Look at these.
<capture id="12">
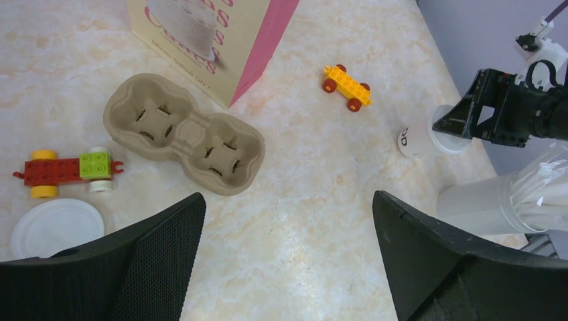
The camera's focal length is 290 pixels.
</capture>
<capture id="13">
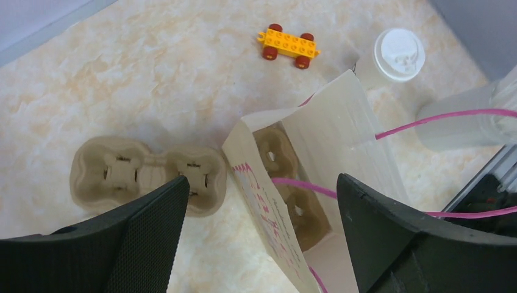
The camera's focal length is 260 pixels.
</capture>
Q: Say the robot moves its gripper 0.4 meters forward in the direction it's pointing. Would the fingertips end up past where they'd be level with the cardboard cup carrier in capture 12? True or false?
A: true
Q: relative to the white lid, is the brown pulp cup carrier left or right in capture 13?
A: left
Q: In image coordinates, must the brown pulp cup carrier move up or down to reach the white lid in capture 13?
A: up
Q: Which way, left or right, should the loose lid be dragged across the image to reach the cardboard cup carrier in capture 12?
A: right
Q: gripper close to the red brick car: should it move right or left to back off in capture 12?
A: right
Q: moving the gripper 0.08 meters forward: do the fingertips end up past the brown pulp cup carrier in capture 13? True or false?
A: false
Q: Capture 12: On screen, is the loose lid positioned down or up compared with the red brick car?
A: down
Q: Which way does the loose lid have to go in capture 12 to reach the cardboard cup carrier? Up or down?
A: up
